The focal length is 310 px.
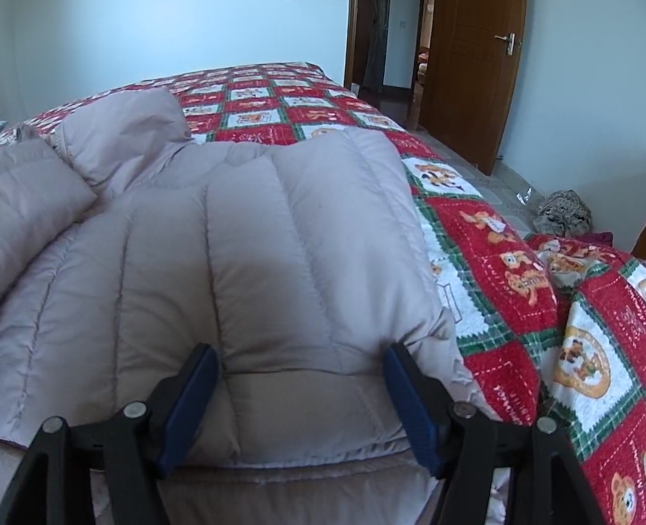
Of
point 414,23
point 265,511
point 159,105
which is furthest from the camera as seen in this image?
point 414,23

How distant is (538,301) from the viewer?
16.0 cm

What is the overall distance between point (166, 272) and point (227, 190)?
0.056m

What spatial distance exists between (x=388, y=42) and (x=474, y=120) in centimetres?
212.1

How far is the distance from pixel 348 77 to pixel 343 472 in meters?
2.254

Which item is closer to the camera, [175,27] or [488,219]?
[488,219]

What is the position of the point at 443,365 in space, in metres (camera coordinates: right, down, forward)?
(0.045, 0.038, 0.103)

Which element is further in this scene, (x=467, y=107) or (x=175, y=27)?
(x=467, y=107)

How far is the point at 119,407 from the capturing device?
0.080m

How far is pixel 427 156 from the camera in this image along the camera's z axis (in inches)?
12.83

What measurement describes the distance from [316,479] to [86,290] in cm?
12.2

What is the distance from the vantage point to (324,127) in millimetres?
356

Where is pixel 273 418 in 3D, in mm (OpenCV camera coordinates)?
(-15, 50, 87)

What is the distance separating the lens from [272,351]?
102 mm

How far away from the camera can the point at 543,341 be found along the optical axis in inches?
5.43

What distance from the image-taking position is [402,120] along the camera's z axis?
264.3cm

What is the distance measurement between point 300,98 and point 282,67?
1.633ft

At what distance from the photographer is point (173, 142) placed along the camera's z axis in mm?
229

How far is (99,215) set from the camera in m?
0.149

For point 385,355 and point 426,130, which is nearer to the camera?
point 385,355

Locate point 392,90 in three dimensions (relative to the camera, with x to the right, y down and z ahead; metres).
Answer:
(0.925, -2.181, 3.392)

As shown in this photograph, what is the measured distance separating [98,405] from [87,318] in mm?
39

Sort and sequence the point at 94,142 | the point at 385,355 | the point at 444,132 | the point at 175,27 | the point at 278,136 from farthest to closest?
the point at 444,132 → the point at 175,27 → the point at 278,136 → the point at 94,142 → the point at 385,355
